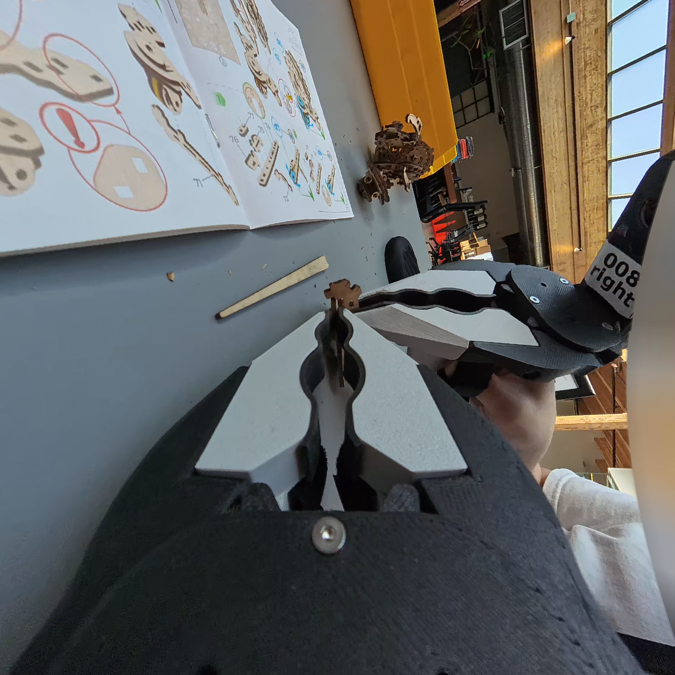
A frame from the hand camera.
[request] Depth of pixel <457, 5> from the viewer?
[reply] 470.9 centimeters
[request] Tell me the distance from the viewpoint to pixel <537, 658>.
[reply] 3.8 centimeters
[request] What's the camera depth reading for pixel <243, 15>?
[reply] 15.0 centimeters
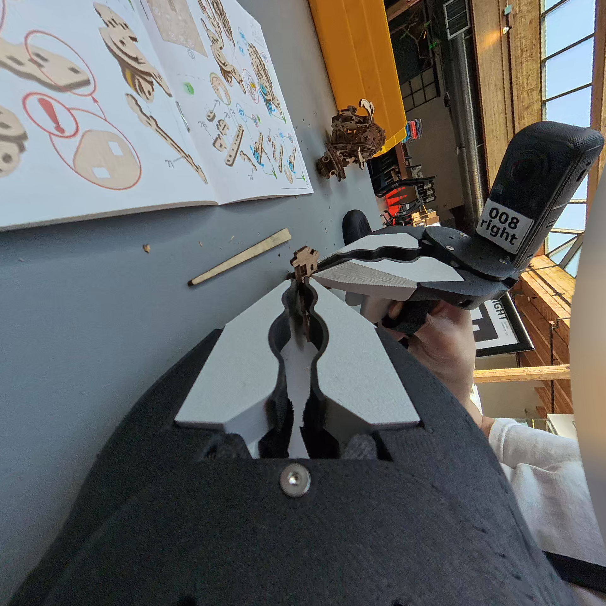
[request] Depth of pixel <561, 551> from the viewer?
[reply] 21.4 centimeters
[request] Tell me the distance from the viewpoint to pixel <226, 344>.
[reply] 8.8 centimeters
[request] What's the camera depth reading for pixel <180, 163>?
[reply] 10.1 centimeters
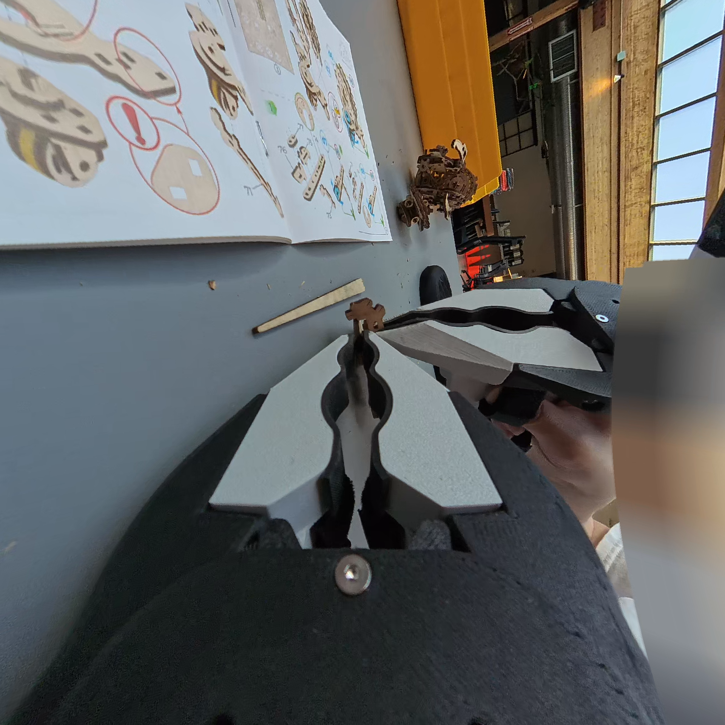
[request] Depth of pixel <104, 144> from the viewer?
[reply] 6.6 centimeters
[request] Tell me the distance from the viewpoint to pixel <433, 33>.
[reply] 40.8 centimeters
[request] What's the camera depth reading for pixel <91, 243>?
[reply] 6.4 centimeters
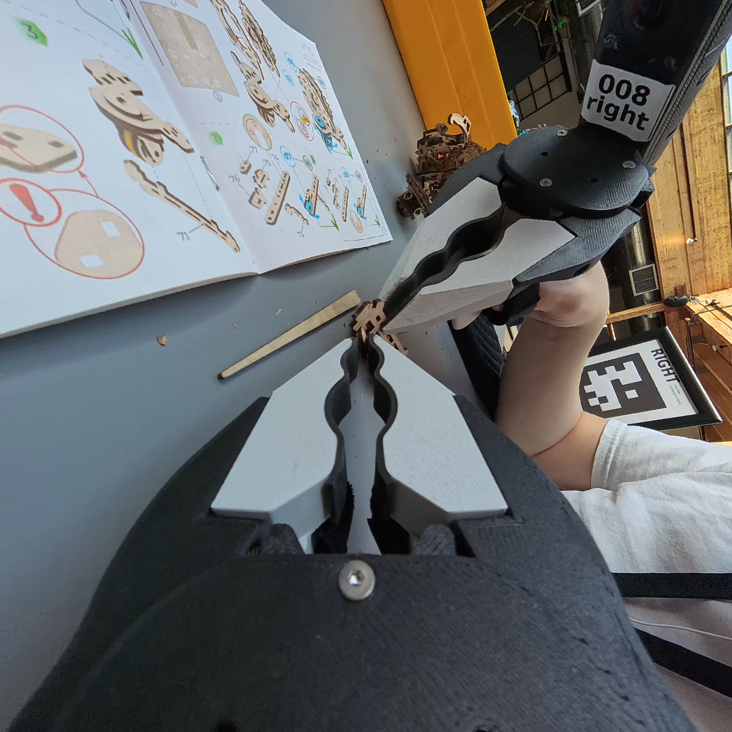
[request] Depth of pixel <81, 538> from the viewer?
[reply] 7.2 centimeters
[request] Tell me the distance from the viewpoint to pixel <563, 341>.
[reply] 26.5 centimeters
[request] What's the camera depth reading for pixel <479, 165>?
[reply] 17.6 centimeters
